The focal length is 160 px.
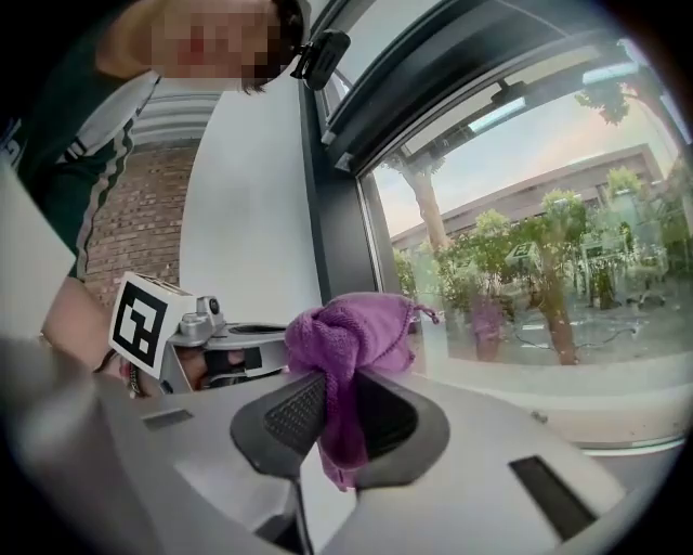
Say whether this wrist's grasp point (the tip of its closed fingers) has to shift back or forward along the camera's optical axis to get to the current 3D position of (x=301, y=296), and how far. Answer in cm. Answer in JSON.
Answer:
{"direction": "forward", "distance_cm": 20.7}

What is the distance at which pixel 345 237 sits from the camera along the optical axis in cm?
33.0

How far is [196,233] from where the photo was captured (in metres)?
0.232

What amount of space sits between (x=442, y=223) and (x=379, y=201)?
0.491 feet

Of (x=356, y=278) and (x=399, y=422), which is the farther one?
(x=356, y=278)

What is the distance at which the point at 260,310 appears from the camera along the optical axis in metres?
0.280

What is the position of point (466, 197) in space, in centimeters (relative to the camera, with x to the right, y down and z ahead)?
(18.4, -12.9, 19.9)

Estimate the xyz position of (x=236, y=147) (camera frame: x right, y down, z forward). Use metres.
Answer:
(-0.248, -0.307, 0.270)

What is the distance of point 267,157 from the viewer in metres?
0.307

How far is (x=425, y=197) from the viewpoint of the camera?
0.830 ft

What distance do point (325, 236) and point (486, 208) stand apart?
10.68 inches

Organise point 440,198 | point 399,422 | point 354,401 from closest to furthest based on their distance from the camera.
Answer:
point 399,422
point 354,401
point 440,198

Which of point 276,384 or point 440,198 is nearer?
point 276,384

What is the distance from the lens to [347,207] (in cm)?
34.6

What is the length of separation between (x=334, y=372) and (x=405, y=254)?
10.79 inches

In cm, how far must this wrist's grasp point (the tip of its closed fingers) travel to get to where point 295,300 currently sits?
22.0

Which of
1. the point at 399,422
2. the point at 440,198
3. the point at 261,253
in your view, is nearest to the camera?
the point at 399,422

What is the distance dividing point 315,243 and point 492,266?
30.3 cm

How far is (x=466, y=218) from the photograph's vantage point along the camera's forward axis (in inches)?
8.17

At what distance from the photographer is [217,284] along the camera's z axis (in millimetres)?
247

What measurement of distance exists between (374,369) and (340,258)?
24.3 cm

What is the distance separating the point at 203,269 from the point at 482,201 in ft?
1.521

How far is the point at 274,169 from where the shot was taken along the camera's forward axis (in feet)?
1.029

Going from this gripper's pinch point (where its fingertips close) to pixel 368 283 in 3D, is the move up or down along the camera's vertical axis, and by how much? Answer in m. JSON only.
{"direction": "up", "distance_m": 0.050}

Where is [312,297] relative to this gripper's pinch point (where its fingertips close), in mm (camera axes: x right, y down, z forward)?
(-59, -22, 216)

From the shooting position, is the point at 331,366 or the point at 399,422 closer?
the point at 399,422

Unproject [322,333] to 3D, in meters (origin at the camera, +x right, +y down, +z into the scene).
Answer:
(-0.015, 0.032, 0.099)
